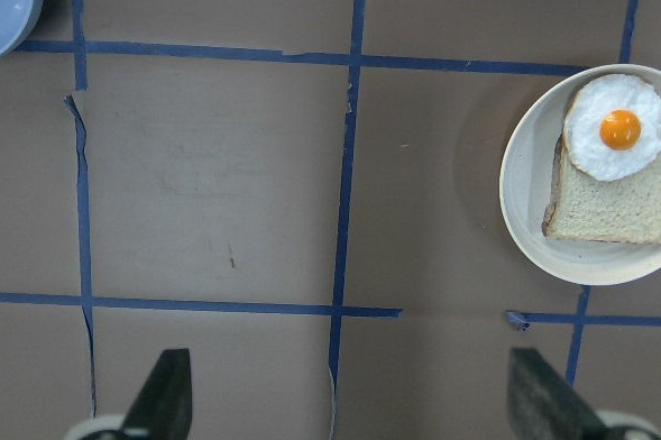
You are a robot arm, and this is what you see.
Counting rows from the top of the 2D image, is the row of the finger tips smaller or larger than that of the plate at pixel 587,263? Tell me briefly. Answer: The row number is larger for the finger tips.
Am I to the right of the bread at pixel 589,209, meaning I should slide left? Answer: No.
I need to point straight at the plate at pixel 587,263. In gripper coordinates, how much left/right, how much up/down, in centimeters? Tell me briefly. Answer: Go 25.7 centimetres to the right and 6.2 centimetres down.
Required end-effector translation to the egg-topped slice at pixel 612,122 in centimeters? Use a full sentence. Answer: Seen from the gripper's frame, the fingertips reach the egg-topped slice at pixel 612,122 by moving 25.1 centimetres to the right, 7.1 centimetres up and 29.2 centimetres forward.
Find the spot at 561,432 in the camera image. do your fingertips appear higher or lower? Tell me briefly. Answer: The fingertips are higher in the camera image.
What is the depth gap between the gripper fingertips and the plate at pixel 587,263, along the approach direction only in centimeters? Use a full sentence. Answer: In the pointing direction, the distance still to close between the jaws and the plate at pixel 587,263 is 32.9 centimetres.
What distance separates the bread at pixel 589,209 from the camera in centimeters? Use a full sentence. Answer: The bread at pixel 589,209 appears at a camera distance of 47.3 centimetres.
